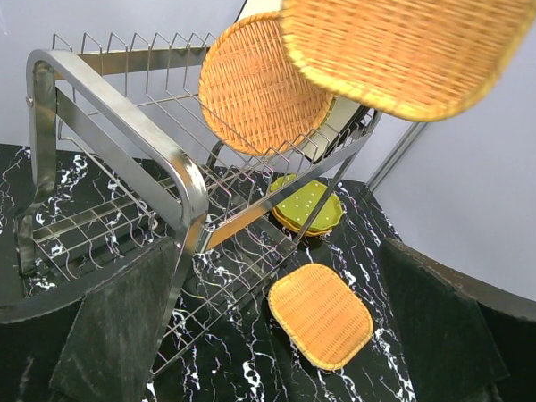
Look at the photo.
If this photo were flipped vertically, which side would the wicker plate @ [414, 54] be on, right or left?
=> Right
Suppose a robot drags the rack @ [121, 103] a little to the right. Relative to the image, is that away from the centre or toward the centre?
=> Toward the centre
